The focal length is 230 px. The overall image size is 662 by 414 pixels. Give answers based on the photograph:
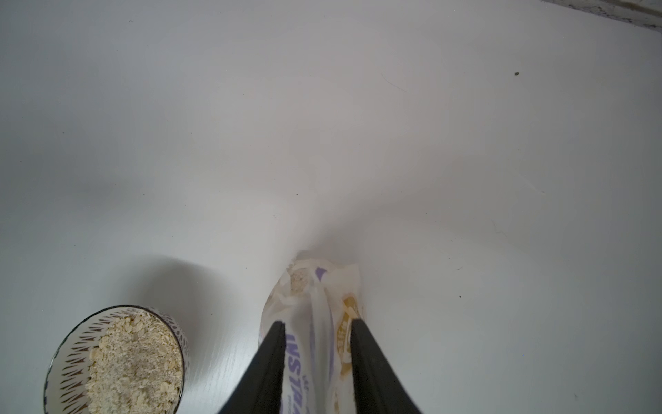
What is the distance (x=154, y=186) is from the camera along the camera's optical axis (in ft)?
0.934

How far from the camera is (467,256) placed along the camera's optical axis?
283 mm

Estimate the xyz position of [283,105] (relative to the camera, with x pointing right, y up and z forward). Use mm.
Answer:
(-50, 122, 313)

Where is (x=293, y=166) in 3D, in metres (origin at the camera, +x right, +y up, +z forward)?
(-0.034, 0.044, 0.297)

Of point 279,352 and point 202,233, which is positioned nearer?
point 279,352

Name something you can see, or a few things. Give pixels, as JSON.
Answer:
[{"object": "film", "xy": [315, 286]}]

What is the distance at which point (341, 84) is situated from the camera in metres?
0.324

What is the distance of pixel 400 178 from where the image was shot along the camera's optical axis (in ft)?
0.984

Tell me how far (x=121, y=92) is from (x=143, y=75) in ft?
0.117

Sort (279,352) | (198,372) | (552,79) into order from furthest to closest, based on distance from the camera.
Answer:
(552,79)
(198,372)
(279,352)

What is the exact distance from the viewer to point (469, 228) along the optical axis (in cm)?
29.1

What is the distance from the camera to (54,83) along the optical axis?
30.8cm

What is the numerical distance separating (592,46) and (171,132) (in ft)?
2.061

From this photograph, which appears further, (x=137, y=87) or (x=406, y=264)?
(x=137, y=87)

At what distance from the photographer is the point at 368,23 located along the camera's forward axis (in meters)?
0.347

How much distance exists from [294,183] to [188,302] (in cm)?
17.5

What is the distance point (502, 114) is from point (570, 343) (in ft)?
0.905

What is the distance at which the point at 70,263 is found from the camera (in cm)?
26.5
